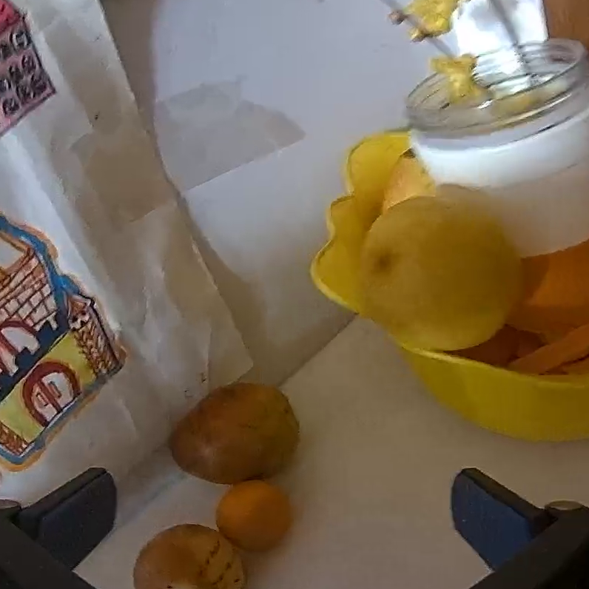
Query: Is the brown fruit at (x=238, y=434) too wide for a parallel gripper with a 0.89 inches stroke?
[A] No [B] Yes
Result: B
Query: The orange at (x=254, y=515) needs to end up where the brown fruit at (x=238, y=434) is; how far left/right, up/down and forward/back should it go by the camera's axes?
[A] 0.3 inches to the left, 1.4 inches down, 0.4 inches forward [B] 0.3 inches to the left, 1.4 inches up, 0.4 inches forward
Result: B
